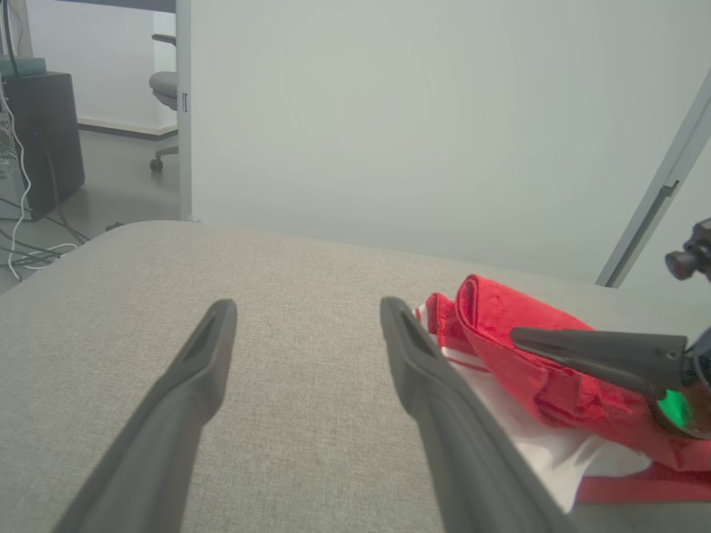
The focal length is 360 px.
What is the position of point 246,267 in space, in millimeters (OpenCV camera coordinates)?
(-122, 2, 397)

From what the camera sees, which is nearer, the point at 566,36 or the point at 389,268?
the point at 389,268

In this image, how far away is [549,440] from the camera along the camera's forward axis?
0.759 feet

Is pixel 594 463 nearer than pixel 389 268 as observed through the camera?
Yes

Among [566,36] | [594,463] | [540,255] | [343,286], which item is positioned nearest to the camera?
[594,463]

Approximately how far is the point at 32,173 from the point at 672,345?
1654mm

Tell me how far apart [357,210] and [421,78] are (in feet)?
0.942

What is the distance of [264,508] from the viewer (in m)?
0.182

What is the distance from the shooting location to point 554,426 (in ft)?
0.776

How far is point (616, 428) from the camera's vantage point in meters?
0.224

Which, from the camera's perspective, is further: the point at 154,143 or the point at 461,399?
the point at 154,143

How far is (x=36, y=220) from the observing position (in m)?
1.219

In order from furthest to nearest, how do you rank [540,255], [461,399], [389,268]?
[540,255]
[389,268]
[461,399]

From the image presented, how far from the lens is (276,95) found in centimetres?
73.7

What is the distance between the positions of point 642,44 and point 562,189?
0.274 metres

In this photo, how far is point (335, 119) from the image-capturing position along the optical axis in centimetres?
75.6

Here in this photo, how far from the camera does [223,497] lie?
182 mm

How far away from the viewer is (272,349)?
0.281m

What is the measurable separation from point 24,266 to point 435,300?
4.160 feet

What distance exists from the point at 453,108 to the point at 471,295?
1.915 feet

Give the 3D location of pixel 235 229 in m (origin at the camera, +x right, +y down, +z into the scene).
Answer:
(-0.170, -0.052, 0.504)

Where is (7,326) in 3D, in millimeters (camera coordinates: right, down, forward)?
(-283, 48, 257)

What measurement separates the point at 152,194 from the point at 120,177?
0.295 metres
